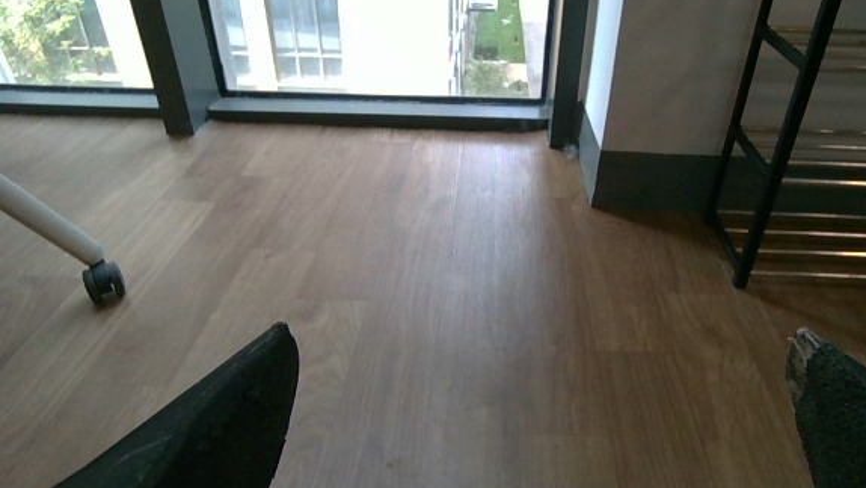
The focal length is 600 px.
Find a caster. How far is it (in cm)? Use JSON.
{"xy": [101, 278], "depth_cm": 85.1}
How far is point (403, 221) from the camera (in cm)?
104.8
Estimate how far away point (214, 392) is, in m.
0.08
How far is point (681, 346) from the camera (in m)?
0.78
